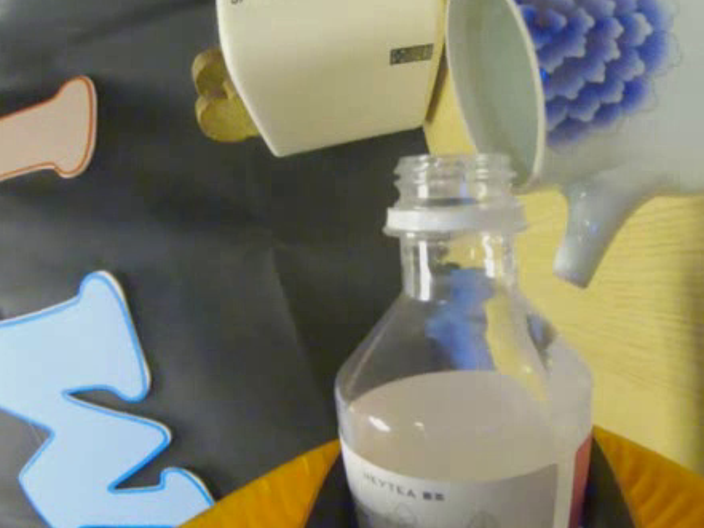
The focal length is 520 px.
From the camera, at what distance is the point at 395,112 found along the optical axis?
0.440 metres

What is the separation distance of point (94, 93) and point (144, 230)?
21.8 cm

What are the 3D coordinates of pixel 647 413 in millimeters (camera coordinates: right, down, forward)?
(155, 98, 232)

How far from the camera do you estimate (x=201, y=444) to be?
530 mm

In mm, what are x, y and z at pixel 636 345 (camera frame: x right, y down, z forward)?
(143, 51, 230)

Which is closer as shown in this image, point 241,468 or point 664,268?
point 664,268

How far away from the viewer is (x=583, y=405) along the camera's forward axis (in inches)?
4.08

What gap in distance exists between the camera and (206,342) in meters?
0.534

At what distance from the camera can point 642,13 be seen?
8.9 cm

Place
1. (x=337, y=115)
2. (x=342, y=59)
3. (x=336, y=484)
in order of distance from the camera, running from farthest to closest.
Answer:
(x=337, y=115) → (x=342, y=59) → (x=336, y=484)

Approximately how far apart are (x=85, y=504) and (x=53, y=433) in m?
0.114

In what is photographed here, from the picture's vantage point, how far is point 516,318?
109 millimetres

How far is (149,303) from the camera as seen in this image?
1.763 ft

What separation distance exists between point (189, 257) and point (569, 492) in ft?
1.627

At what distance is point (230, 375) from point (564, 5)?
0.517 metres

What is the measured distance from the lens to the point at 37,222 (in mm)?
550

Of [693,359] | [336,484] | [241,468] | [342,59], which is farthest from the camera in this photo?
[241,468]

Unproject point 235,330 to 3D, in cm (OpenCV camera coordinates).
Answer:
(-12.6, 8.2, 53.4)

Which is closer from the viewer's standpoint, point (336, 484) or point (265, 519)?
point (265, 519)

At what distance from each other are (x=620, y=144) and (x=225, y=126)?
391mm

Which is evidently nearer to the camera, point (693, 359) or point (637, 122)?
point (637, 122)

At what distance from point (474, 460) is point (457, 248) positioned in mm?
52

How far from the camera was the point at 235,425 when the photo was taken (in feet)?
1.739
